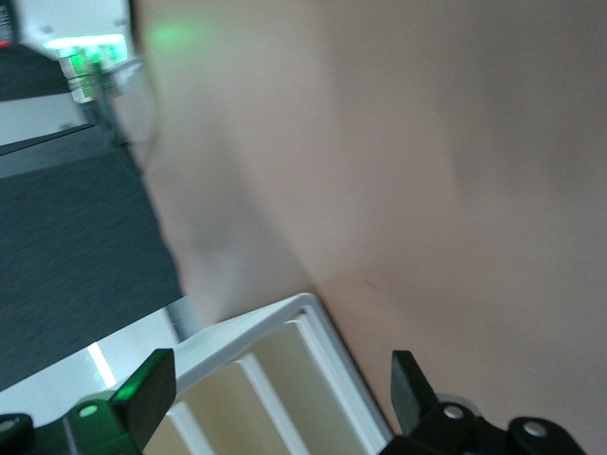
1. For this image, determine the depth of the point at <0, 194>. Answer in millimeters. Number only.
2155
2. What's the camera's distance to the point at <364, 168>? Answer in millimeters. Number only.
257
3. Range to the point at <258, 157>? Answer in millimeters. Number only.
353
